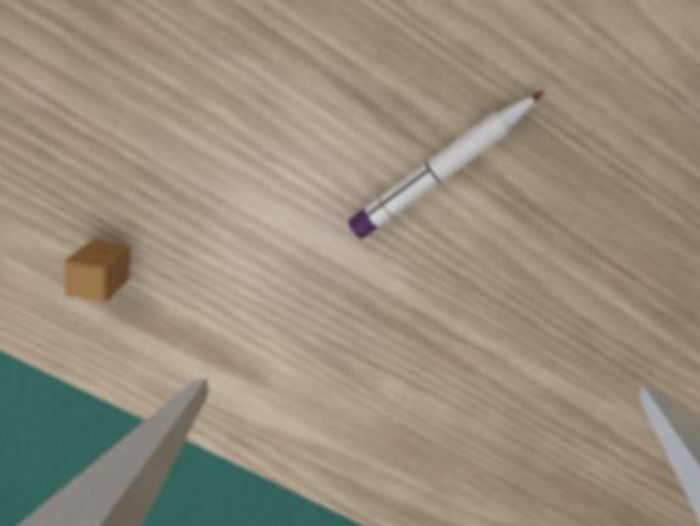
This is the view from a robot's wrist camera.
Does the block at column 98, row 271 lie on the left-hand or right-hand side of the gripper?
left
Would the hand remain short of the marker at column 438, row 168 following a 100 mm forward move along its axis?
Yes
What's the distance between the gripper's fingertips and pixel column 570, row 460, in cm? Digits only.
38.6
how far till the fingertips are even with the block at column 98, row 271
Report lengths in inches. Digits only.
8.7
